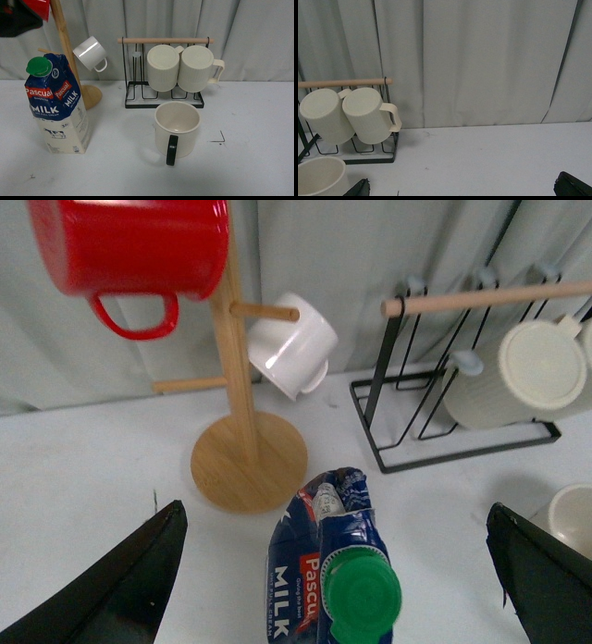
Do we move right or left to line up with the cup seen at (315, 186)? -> Confirmed: left.
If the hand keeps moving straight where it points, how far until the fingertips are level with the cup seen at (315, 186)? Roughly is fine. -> About 22 cm along the axis.
